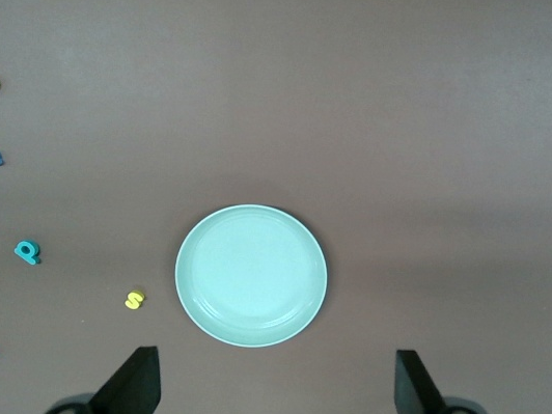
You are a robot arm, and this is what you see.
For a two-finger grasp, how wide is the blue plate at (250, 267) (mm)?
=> Around 196 mm
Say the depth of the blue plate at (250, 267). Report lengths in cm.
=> Around 54.1 cm
